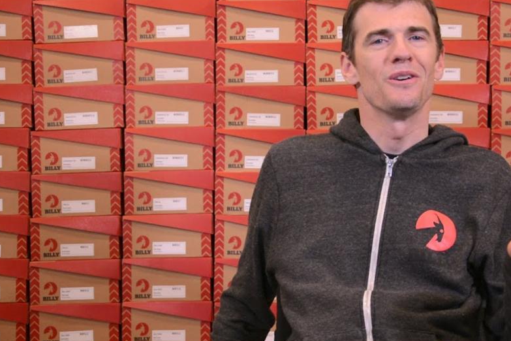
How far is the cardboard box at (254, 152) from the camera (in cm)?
214.6
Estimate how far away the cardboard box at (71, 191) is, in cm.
218.0
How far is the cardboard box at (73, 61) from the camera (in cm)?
219.5
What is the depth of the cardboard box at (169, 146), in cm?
216.6
